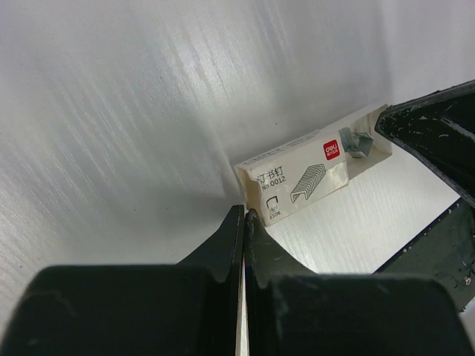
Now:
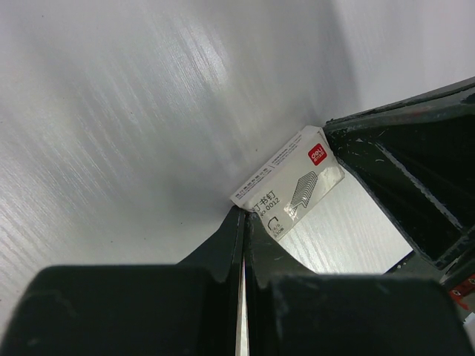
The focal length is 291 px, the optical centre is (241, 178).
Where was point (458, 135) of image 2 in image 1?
out of view
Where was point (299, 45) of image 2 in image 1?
[317, 24]
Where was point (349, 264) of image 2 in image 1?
[359, 245]
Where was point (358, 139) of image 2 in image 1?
moved
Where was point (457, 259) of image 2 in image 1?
moved
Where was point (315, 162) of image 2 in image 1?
moved
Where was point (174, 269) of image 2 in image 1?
on the gripper
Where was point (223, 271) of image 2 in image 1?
on the gripper
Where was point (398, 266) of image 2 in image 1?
[404, 250]
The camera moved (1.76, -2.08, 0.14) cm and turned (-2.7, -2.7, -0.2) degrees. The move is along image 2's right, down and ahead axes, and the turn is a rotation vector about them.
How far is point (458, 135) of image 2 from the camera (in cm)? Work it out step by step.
Same point in image 1: out of view, so can't triangulate
Depth ≈ 9.0 cm
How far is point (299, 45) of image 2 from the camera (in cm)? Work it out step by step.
Same point in image 1: (317, 24)
Lens distortion: small
Corrected for the turn = (317, 24) rotated by (2.7, 2.7, 0.2) degrees = (335, 4)
Shift in y = 4 - 45 = -41 px
Pixels from centre = 4 - 178 = -174 px
Depth = (focal length * move down - pixels from centre * move ahead) / shift = (291 * (-2.08) - (-174) * 0.14) / (-41) = (-605.28 - (-24.36)) / (-41) = -580.92 / (-41) = 14.2 cm
